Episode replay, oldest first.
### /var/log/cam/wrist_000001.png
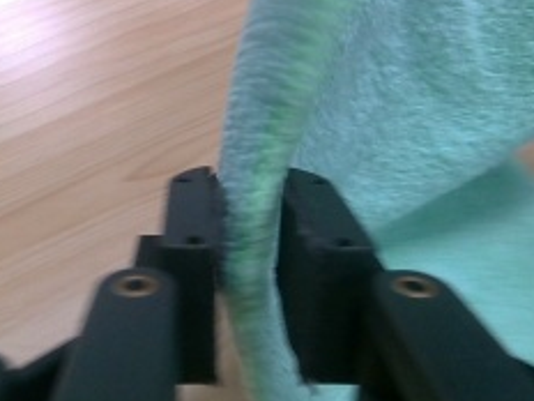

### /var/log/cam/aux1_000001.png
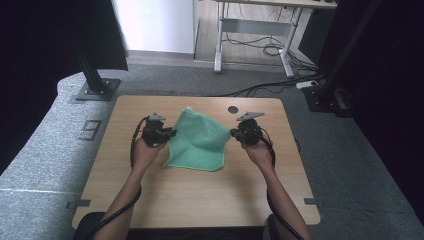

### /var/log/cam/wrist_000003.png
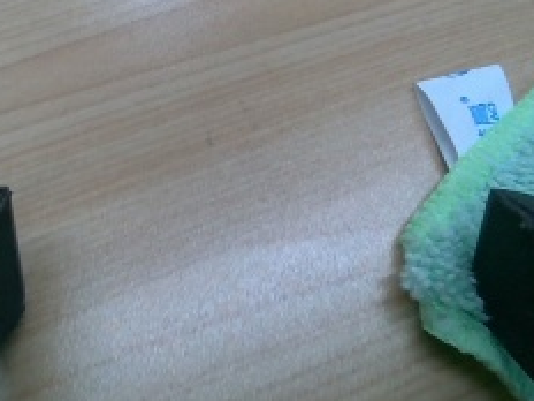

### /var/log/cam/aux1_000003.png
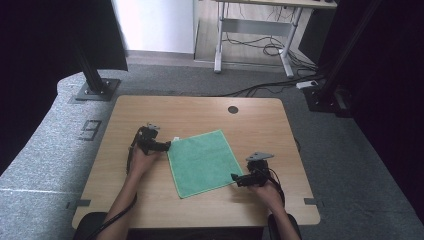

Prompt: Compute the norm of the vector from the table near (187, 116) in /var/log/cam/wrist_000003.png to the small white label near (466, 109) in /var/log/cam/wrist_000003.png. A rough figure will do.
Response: My estimate is 7 cm.

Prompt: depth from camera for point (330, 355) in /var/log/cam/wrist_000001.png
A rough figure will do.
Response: 9 cm from the camera.

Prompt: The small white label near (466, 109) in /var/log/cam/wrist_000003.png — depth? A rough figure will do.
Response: That's 12 cm.

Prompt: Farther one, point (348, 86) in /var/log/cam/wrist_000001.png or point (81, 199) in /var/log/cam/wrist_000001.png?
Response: Point (81, 199) in /var/log/cam/wrist_000001.png is deeper.

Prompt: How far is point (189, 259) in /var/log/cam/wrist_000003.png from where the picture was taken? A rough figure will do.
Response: Roughly 10 cm.

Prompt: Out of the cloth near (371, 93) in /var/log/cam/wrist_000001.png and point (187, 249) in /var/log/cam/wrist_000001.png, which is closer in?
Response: Point (187, 249) in /var/log/cam/wrist_000001.png, I think.

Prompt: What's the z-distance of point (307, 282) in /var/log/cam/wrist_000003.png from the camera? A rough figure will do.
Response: Approximately 10 cm.

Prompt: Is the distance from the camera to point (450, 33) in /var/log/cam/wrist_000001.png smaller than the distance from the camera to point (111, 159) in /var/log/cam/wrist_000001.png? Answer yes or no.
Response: Yes.

